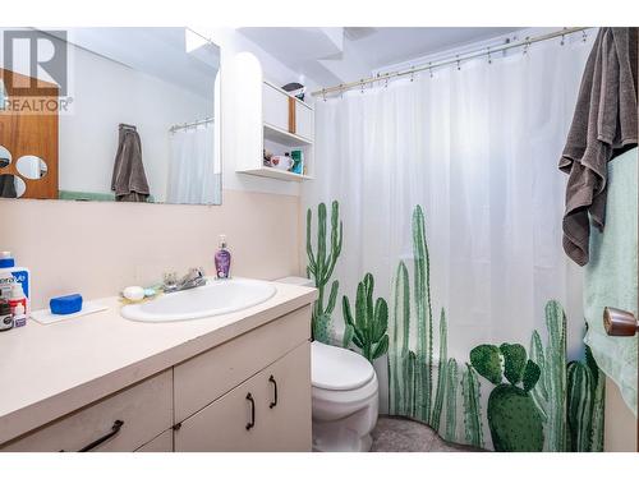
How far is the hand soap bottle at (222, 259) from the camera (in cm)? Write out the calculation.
Endpoints: (222, 235), (222, 279)
Physical size ~ 20.0 cm
Size in pixels = 279 - 235 = 44 px
Focal length ~ 300 px
Depth = focal length * physical size / size in pixels = 300 * 20.0 / 44 = 136.4 cm
